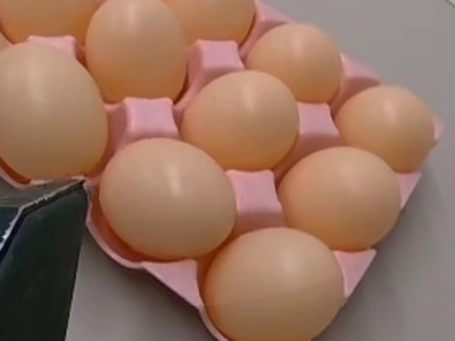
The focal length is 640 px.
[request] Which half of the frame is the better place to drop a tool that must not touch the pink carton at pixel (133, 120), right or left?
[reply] right
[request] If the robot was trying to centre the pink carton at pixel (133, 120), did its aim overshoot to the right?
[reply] yes
